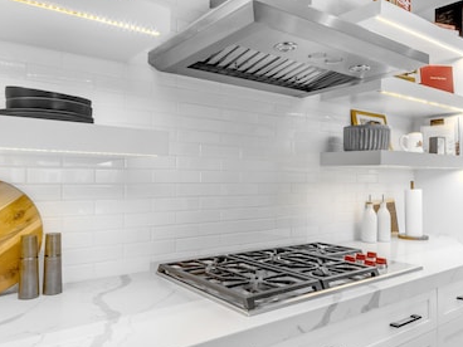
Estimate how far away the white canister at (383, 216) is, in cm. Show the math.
Edges: (383, 196), (384, 242)
Real size: about 26.6 cm
Apparent size = sqrt((384 - 383)^2 + (242 - 196)^2) = 46 px
Focal length: about 400 px
Distance from the camera = focal length * real size / apparent size = 400 * 26.6 / 46 = 231.3 cm
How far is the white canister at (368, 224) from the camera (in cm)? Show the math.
Edges: (368, 201), (368, 243)
Real size: about 24.5 cm
Apparent size = 243 - 201 = 42 px
Distance from the camera = focal length * real size / apparent size = 400 * 24.5 / 42 = 233.3 cm
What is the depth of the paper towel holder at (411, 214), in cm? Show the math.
Edges: (414, 181), (405, 239)
Real size: about 36.2 cm
Apparent size = sqrt((414 - 405)^2 + (239 - 181)^2) = 59 px
Distance from the camera = focal length * real size / apparent size = 400 * 36.2 / 59 = 245.4 cm
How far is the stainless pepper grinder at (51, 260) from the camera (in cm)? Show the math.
Edges: (52, 232), (52, 295)
Real size: about 20.7 cm
Apparent size = 295 - 232 = 63 px
Distance from the camera = focal length * real size / apparent size = 400 * 20.7 / 63 = 131.4 cm
